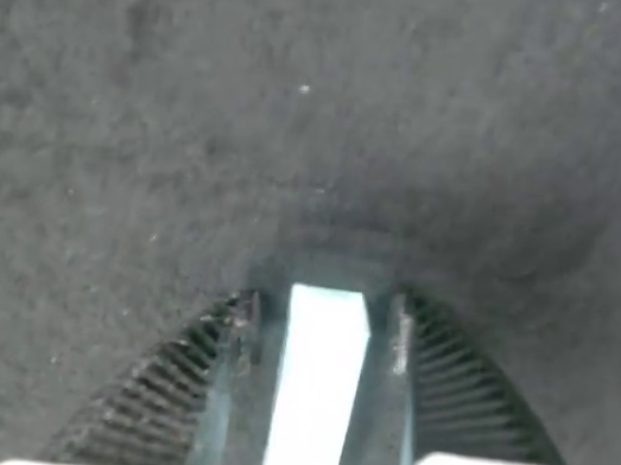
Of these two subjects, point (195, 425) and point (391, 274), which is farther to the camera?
point (391, 274)

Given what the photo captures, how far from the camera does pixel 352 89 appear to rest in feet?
0.377

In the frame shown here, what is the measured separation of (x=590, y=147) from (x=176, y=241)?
9.8 cm

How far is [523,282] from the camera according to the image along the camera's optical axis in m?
0.134

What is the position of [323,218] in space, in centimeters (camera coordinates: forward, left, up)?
(12.8, -0.3, 0.3)

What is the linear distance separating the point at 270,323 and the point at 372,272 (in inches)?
1.14

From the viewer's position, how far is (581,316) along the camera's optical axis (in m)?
0.137

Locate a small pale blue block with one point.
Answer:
(311, 413)

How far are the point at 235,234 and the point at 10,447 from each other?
0.102 m

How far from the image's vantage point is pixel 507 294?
135 millimetres

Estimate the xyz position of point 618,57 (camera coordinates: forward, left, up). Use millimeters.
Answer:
(110, -63, 36)

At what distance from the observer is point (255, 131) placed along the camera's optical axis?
11.9 cm

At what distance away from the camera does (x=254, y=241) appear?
0.131 meters

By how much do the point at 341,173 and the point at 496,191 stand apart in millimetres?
36

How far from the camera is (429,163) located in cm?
12.1

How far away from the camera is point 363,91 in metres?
0.115
